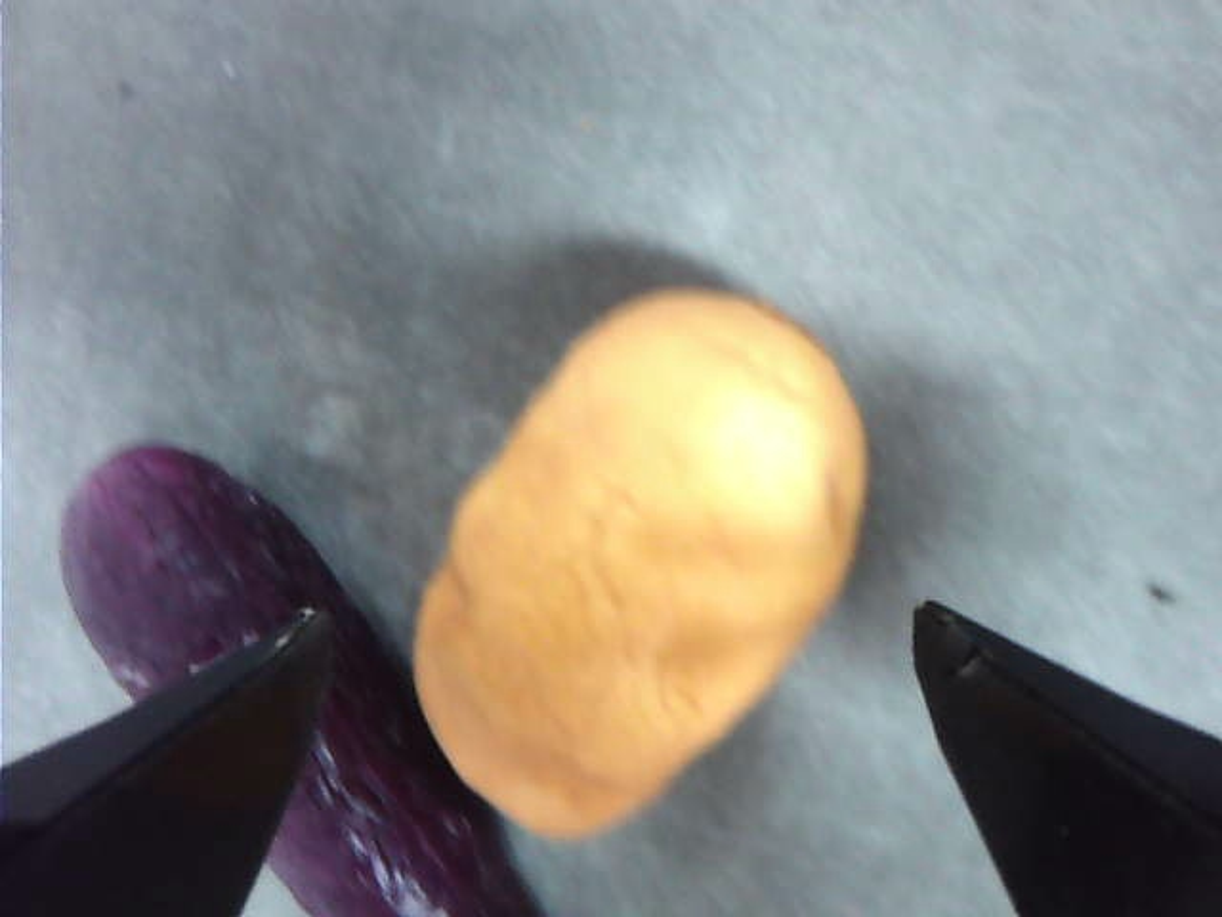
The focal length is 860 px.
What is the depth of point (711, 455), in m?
0.128
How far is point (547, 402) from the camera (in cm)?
13.8
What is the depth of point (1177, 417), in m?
0.156
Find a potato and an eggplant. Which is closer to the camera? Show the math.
Potato: at (655, 535), depth ≈ 12.8 cm
Eggplant: at (184, 568), depth ≈ 17.8 cm
Depths: 12.8 < 17.8
Answer: potato
